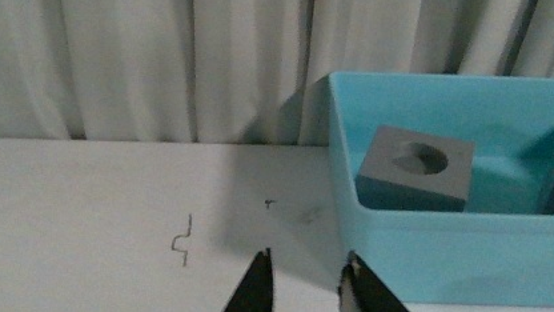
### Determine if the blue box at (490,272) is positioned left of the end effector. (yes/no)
no

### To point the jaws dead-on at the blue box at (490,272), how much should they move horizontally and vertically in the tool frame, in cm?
17.9 centimetres to the right; 22.2 centimetres down

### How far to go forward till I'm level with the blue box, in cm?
22.8 centimetres

